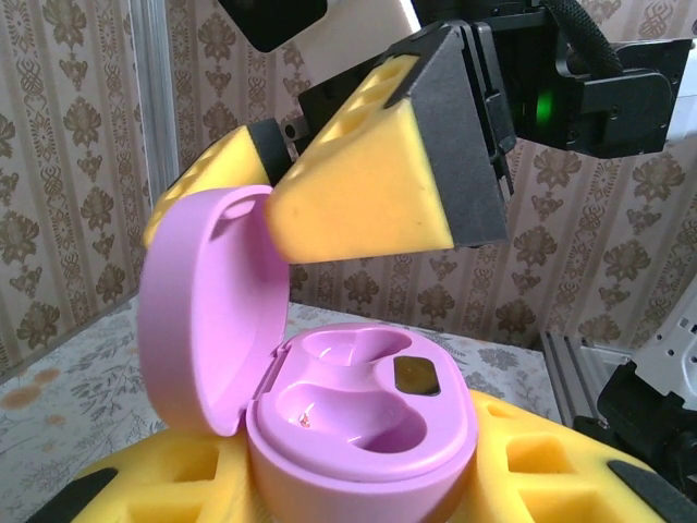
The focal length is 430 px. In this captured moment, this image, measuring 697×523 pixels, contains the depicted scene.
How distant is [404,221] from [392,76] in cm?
4.5

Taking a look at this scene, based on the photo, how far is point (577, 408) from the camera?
578 millimetres

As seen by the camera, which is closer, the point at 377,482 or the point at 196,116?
the point at 377,482

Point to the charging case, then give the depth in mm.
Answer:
[365,435], 74 mm

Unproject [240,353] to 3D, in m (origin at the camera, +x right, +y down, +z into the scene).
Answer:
(-0.022, 0.018, 0.085)

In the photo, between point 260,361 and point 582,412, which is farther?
point 582,412

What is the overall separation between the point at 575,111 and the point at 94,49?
27.25 inches

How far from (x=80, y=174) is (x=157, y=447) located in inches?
27.85

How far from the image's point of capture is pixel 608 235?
0.660 metres

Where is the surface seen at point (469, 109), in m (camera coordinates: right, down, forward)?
(0.028, -0.037, 0.102)

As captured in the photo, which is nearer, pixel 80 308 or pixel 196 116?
pixel 80 308

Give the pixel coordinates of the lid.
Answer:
(207, 309)

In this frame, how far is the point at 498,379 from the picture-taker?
622 mm

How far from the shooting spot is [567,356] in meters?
0.688

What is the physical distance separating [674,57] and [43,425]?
651 mm

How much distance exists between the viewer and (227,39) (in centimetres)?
68.9

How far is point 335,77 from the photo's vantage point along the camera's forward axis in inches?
5.93

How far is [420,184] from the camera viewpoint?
0.088m

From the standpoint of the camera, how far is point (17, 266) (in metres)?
0.568
